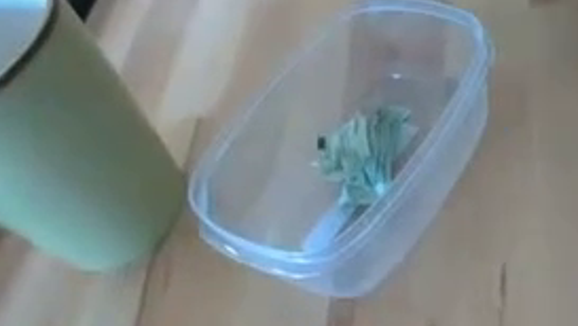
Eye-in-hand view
Looking at this photo, is the bin near column 358, row 89 farther from the camera than the cup near column 3, row 123?
A. No
B. Yes
=> B
Which one's further back, the point at column 507, row 100 or the point at column 490, row 238?
A. the point at column 490, row 238
B. the point at column 507, row 100
=> B
Depth of the point at column 392, row 288 from the viewer?
A. 28.4 cm
B. 4.7 cm
C. 8.5 cm
D. 15.6 cm
=> A
Please report the distance between the lens and the point at column 217, row 39.
A. 91.9 cm
B. 45.6 cm
=> B
Work out how far the point at column 208, row 284 is from the camera's viewpoint.
A. 32.8 cm
B. 49.8 cm
=> A
distance the point at column 490, row 238 and the bin near column 358, row 89
A. 11.9 cm
B. 7.6 cm
=> A
